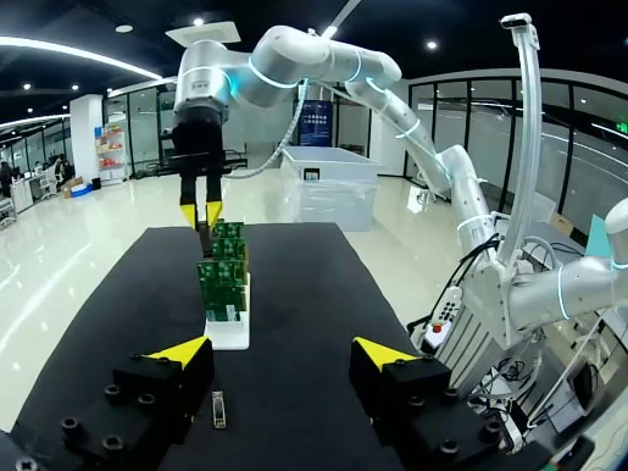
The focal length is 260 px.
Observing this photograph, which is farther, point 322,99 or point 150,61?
point 322,99

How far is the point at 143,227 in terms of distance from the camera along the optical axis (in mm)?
2633

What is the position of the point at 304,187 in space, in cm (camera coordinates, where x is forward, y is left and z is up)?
(250.5, 9.3, 47.5)

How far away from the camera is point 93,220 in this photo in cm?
275.1

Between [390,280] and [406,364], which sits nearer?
[406,364]

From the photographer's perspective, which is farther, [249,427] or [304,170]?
[304,170]

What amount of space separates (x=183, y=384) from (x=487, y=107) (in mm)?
4962

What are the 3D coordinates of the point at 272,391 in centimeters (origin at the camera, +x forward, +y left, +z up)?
(31.7, 5.5, -22.3)

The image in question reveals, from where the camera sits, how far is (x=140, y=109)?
4.47 meters

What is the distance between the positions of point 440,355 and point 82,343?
988 millimetres

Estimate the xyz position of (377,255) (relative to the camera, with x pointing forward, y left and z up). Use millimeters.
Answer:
(2445, -619, -191)

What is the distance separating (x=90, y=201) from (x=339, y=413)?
5467 mm

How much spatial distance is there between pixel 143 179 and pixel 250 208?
3505 mm

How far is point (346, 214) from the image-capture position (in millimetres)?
2750

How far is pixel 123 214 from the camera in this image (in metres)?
3.02

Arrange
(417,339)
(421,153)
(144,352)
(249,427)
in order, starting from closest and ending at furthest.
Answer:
(249,427) → (144,352) → (421,153) → (417,339)

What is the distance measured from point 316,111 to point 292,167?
2813mm

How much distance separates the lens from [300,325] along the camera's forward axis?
45.5cm

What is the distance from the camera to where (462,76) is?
3536 millimetres

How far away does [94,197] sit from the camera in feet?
12.43

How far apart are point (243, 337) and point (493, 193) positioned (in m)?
4.46

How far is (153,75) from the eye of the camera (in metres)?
3.80

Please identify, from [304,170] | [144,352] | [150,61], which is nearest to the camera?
[144,352]
